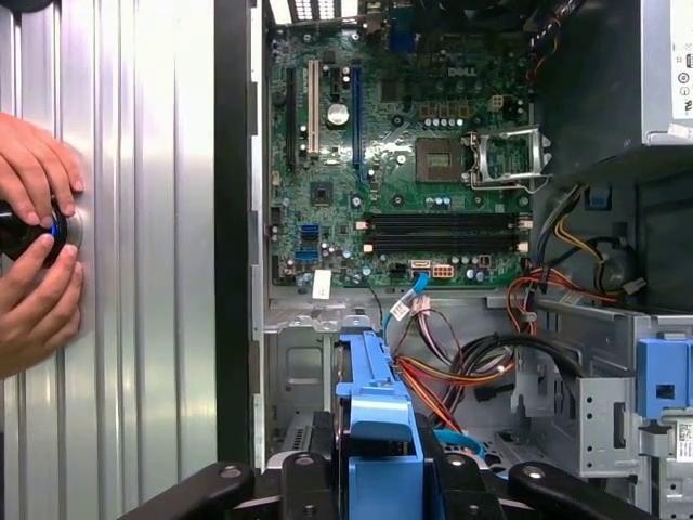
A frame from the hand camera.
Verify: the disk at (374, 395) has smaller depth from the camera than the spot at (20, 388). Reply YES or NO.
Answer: YES
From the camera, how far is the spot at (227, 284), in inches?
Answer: 9.7 inches
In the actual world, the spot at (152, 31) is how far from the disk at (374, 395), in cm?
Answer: 44.5 centimeters
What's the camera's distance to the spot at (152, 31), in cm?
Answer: 42.0 centimeters
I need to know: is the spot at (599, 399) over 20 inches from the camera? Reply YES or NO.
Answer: NO
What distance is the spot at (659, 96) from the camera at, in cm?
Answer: 26.0 centimeters
